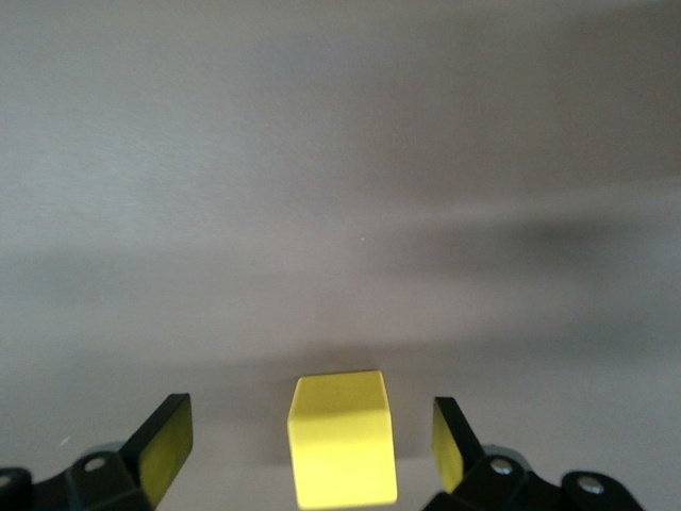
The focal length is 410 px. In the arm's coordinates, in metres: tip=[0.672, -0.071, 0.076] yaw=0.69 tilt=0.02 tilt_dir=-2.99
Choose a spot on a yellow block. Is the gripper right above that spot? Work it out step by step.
Yellow block: at (342, 437)
Going straight down, the gripper lands at: (325, 344)
Error right in the image ~ 0.010 m
Error up in the image ~ -0.029 m
Image right, in the arm's axes = (cos(yaw), sin(yaw)) = (cos(0.69), sin(0.69)) = (0.771, 0.637)
Image up, in the arm's axes = (-sin(yaw), cos(yaw)) = (-0.637, 0.771)
Move = error right * image right + error up * image up = 0.010 * (0.771, 0.637) + (-0.029) * (-0.637, 0.771) = (0.026, -0.016) m
Target = tip + move = (0.672, -0.071) + (0.026, -0.016) = (0.698, -0.087) m
Distance to move = sqrt(0.026**2 + (-0.016)**2) = 0.031 m
Lined up (within 0.02 m)? 0.031 >= 0.02, so no
